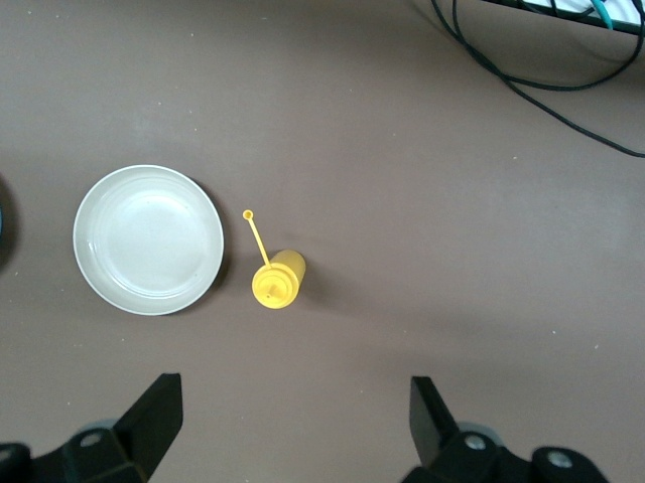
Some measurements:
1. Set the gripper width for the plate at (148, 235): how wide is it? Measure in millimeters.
Around 197 millimeters across.
